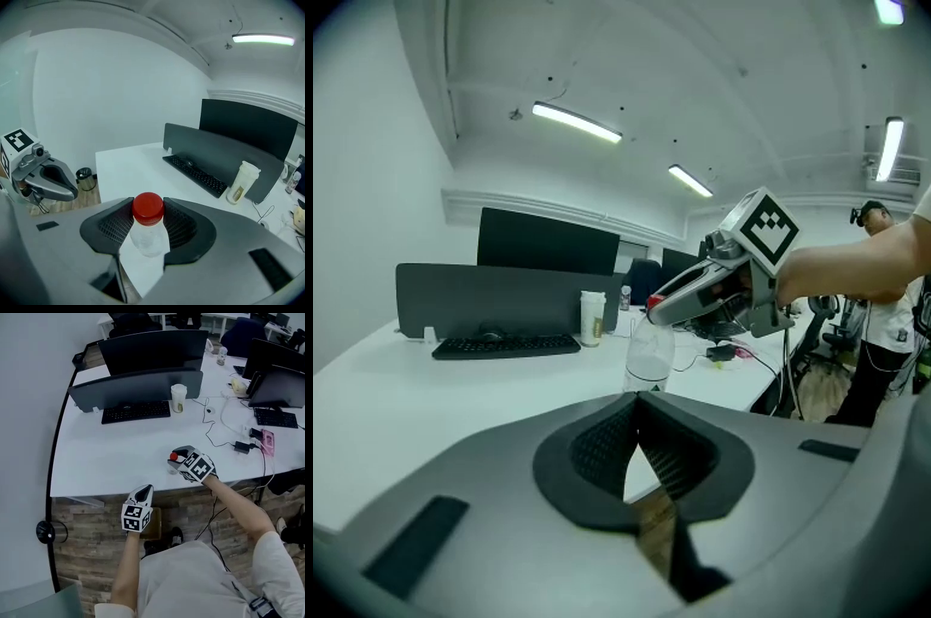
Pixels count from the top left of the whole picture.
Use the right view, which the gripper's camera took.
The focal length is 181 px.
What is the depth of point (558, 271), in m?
0.612
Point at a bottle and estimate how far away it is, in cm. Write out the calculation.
Location: (649, 357)
Edge pixels: (629, 353), (673, 361)
Span in pixels = sqrt((673 - 629)**2 + (361 - 353)**2) = 45 px
Physical span ~ 6.3 cm
Depth = focal length * physical span / span in pixels = 181 * 6.3 / 45 = 25.3 cm
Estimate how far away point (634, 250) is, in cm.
404.5
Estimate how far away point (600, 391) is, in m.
0.390
